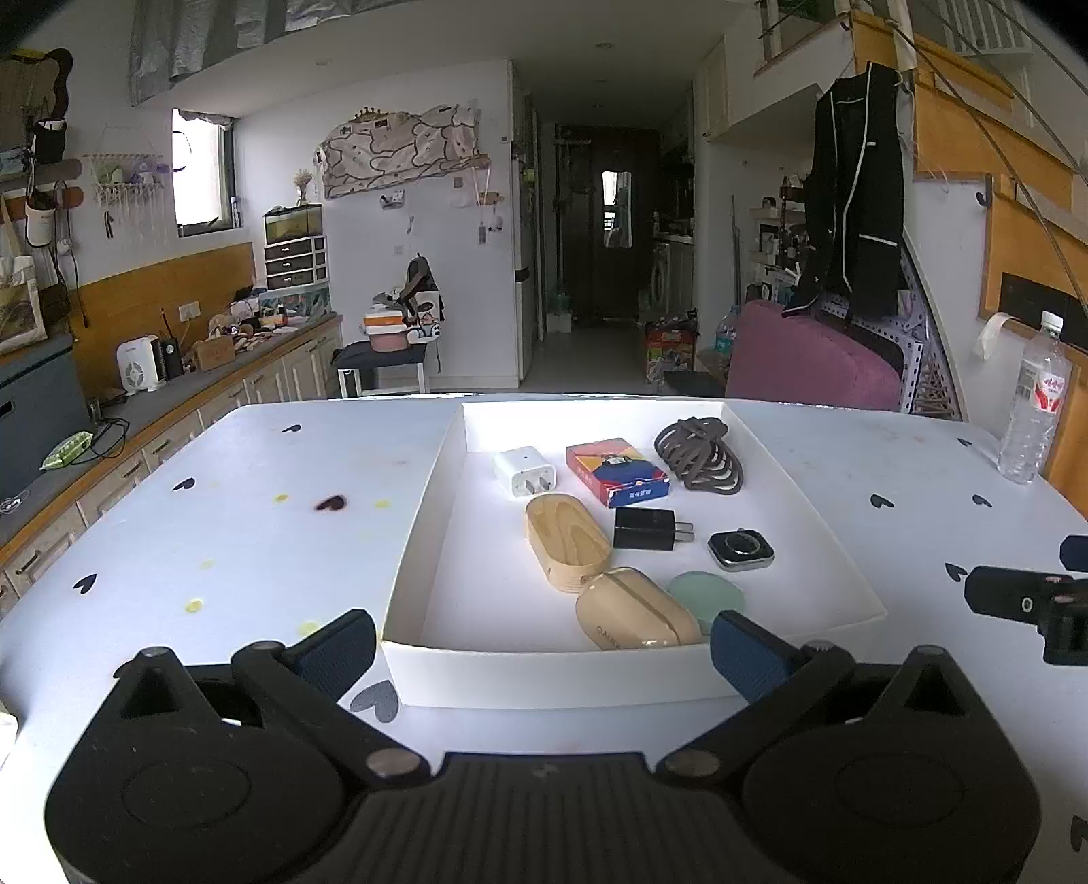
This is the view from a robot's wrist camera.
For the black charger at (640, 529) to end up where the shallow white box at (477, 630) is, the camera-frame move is 11 cm to the left, 6 cm down and 5 cm back.
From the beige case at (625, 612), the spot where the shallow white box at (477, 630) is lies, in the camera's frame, 8 cm to the left, 2 cm down and 4 cm forward.
